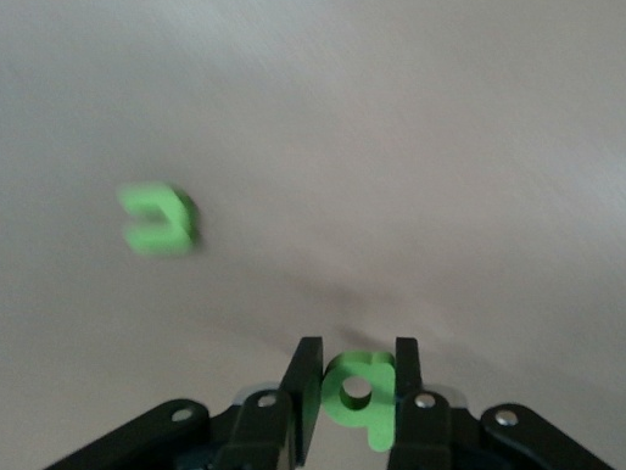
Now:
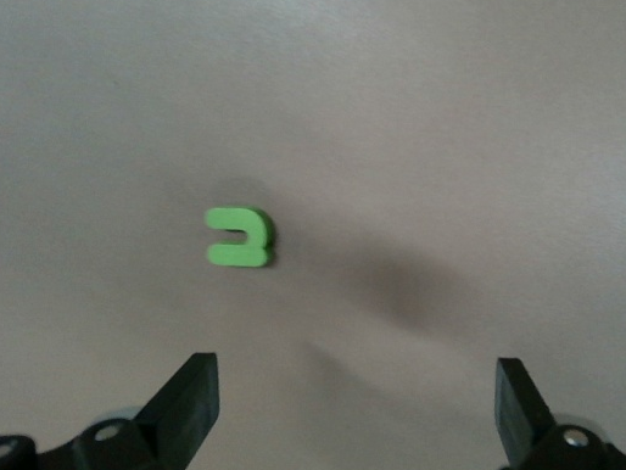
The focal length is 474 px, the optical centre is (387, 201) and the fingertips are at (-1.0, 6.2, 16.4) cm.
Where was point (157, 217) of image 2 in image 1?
[75, 209]
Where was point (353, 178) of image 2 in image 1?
[270, 148]
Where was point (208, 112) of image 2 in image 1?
[117, 94]
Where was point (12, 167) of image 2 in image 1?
out of view
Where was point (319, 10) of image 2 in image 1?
out of view
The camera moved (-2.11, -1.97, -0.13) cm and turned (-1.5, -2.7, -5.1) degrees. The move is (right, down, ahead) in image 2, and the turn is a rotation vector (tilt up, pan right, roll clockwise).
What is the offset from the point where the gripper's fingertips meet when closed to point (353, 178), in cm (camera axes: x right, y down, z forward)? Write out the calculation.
Same point in image 1: (270, 148)
Lens distortion: small
With the camera's turn undone = (270, 148) rotated by (1.5, 2.7, 5.1) degrees = (299, 127)
Disparity in x = 299 - 353 = -54 px
Pixels from centre = 299 - 387 = -88 px
Depth = (focal length × move right - pixels from centre × move ahead) / disparity = (474 × (-2.11) - (-88) × (-0.13)) / (-54) = (-1000.14 - 11.44) / (-54) = -1011.58 / (-54) = 18.7 cm
Right of the camera = (x - centre x) × depth / focal length = (353 - 387) × 18.7 / 474 = -1.3 cm
Down from the camera = (y - centre y) × depth / focal length = (178 - 201) × 18.7 / 474 = -0.9 cm
Offset = (right, down, depth) - fingertips = (-1.3, -0.9, 18.7) - (-1.0, 6.2, 16.4) = (-0.3, -7.1, 2.3) cm
Between the fingers? no
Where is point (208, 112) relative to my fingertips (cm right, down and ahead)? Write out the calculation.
Same point in image 1: (117, 94)
Lens distortion: small
With the camera's turn undone = (117, 94) rotated by (1.5, 2.7, 5.1) degrees = (155, 61)
Disparity in x = 155 - 208 = -53 px
Pixels from centre = 155 - 387 = -232 px
Depth = (focal length × move right - pixels from centre × move ahead) / disparity = (474 × (-2.11) - (-232) × (-0.13)) / (-53) = (-1000.14 - 30.16) / (-53) = -1030.3 / (-53) = 19.4 cm
Right of the camera = (x - centre x) × depth / focal length = (208 - 387) × 19.4 / 474 = -7.3 cm
Down from the camera = (y - centre y) × depth / focal length = (112 - 201) × 19.4 / 474 = -3.6 cm
Offset = (right, down, depth) - fingertips = (-7.3, -3.6, 19.4) - (-1.0, 6.2, 16.4) = (-6.3, -9.8, 3.0) cm
Between the fingers? no
